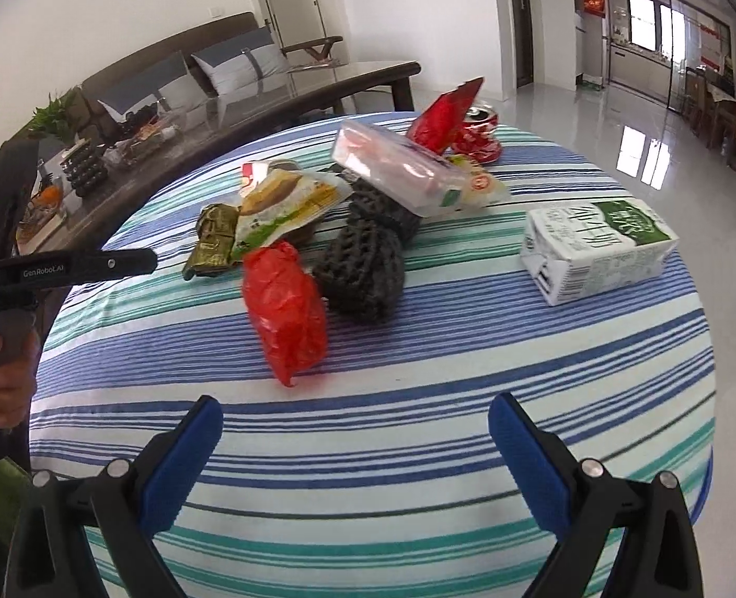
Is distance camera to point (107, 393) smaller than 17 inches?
yes

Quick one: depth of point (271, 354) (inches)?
5.5

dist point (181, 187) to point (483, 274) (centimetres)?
43.4

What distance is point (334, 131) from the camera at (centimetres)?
43.5

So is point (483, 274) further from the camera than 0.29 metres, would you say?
no

